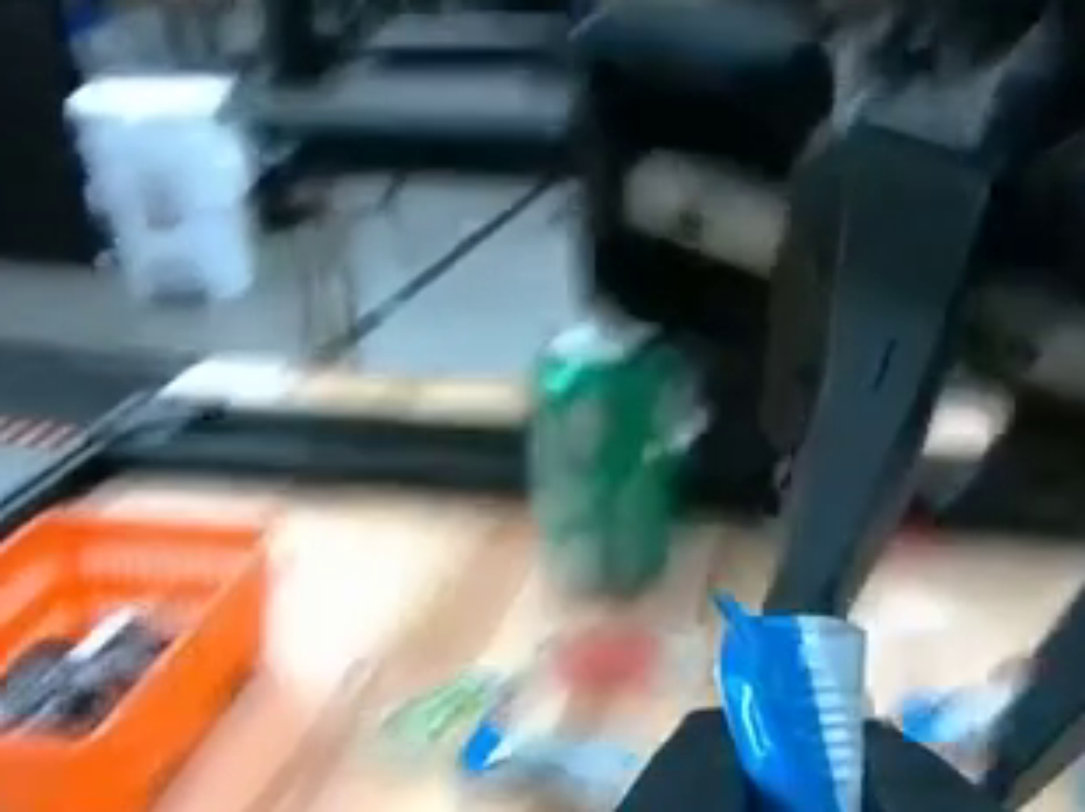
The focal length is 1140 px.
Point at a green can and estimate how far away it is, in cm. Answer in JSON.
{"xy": [603, 372], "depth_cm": 49.2}
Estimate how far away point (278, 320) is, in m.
3.389
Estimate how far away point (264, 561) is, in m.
0.477
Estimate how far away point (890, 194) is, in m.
0.153
